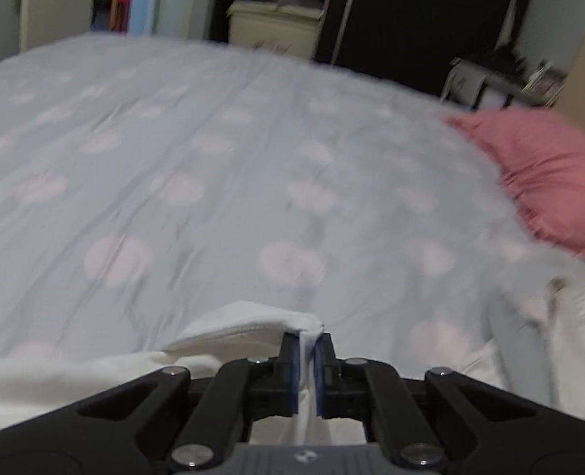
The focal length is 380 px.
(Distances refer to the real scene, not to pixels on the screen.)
> Give an estimate of the distance between the point at (x=138, y=202) and the point at (x=126, y=176).
approximately 6.7 cm
> What's the depth of the point at (x=342, y=80) in this frame?
approximately 118.9 cm
> Now determine: the point at (x=126, y=176) or the point at (x=352, y=356), which is farther from the camera?
the point at (x=126, y=176)
> Tell me how far into the scene the point at (x=371, y=59) sits, measured from the camera.
approximately 208.2 cm
> Give me the range from the camera to the point at (x=136, y=185).
approximately 47.0 cm
> Depth of the point at (x=493, y=159) minus depth of the point at (x=138, y=202)?
approximately 46.1 cm
> Now find how far the point at (x=136, y=185) is from the point at (x=342, y=80).
approximately 91.6 cm
> How much distance lies between the point at (x=371, y=59) and the point at (x=493, y=159), point to point?
approximately 144.6 cm
